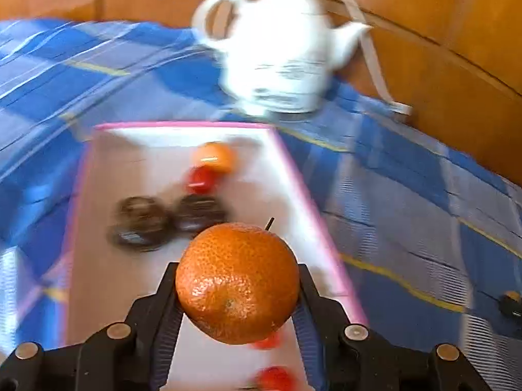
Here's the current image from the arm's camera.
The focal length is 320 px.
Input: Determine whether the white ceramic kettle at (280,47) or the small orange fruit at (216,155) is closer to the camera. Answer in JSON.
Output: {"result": "small orange fruit"}
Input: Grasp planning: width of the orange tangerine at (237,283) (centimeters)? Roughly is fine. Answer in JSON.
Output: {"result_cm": 4}
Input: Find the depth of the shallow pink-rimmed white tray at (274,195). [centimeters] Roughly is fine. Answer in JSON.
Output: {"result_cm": 30}
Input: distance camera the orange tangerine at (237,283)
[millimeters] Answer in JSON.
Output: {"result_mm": 94}
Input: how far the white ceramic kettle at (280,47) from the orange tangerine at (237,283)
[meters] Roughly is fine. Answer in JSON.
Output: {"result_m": 0.34}
